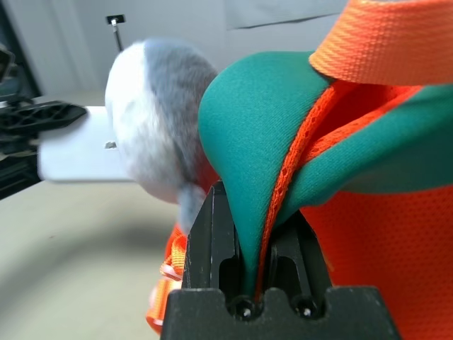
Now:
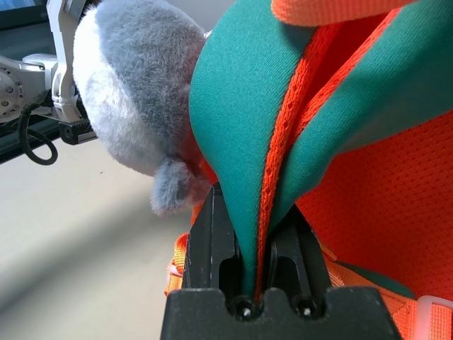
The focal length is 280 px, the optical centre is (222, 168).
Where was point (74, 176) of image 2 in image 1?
[23, 243]
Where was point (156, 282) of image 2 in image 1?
out of view
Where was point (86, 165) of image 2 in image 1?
[38, 230]
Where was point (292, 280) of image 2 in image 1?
on the gripper
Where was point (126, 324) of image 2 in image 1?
out of view
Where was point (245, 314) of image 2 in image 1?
on the gripper
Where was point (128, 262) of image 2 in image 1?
out of view
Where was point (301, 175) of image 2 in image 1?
on the gripper
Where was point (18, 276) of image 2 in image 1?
out of view
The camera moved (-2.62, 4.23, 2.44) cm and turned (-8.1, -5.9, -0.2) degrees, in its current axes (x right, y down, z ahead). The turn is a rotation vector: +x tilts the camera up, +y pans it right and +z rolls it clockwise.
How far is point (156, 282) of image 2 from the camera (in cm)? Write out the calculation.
In image 1: out of view, so can't triangulate
Depth by eye ≈ 27.9 cm
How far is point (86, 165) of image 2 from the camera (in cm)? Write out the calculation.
In image 1: (38, 230)
Lens distortion: small
With the camera's turn undone = (38, 230) rotated by (8.1, 5.9, 0.2) degrees = (80, 187)
Disparity in y = 187 - 165 = 22 px
Pixels from centre = 187 - 168 = 19 px
Depth = (focal length * move down - pixels from centre * move ahead) / disparity = (280 * 4.23 - 19 * 2.44) / 22 = (1184.4 - 46.36) / 22 = 1138.04 / 22 = 51.7 cm
